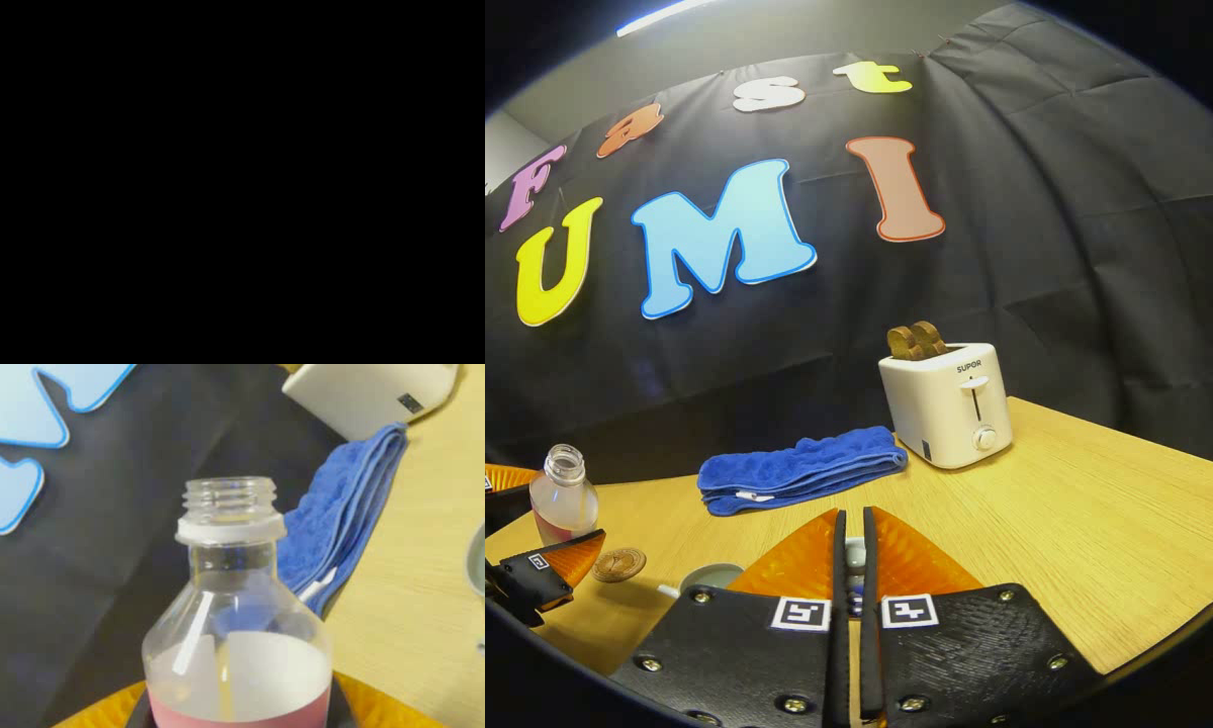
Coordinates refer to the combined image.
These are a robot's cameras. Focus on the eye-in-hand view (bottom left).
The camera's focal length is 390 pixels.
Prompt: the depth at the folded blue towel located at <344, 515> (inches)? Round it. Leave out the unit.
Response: 18

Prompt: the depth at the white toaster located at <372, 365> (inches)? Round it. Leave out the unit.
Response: 17

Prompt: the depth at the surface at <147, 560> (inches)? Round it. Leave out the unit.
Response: 22

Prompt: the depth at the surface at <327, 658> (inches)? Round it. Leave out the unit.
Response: 5

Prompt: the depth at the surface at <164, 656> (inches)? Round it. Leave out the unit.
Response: 4

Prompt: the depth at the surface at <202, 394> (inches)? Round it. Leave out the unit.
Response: 22

